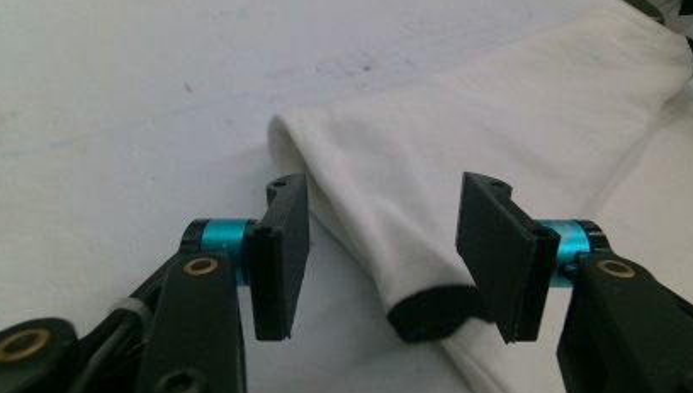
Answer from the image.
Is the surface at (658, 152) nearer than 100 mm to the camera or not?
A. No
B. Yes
A. No

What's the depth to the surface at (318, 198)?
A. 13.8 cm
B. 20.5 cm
A. 13.8 cm

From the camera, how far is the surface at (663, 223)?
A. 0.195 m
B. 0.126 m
A. 0.195 m

